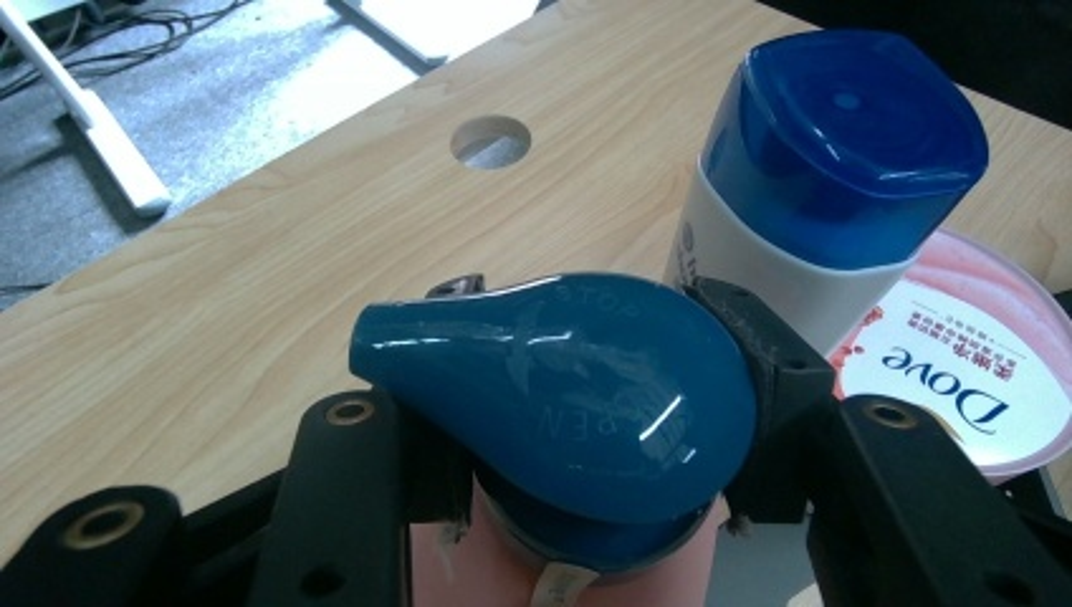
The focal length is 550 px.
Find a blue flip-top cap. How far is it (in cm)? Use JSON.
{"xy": [843, 160], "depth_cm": 8.4}
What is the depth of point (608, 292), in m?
0.081
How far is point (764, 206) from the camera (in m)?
0.099
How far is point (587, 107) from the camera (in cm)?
35.4
